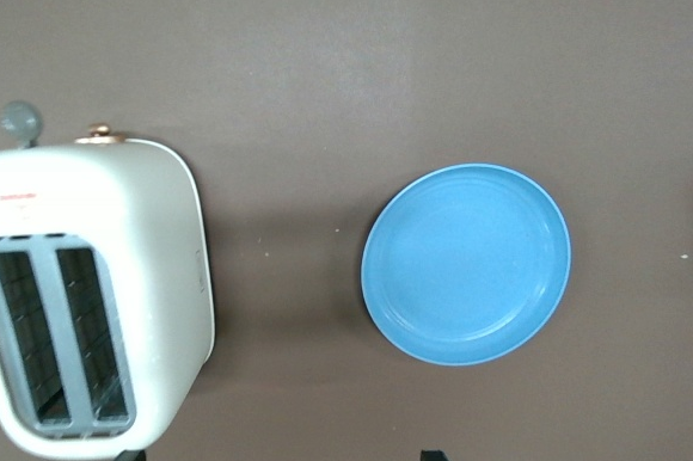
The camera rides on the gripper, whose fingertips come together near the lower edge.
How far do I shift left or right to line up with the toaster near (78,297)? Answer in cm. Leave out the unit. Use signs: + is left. +15.0
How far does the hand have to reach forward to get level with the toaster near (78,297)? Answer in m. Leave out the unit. 0.153
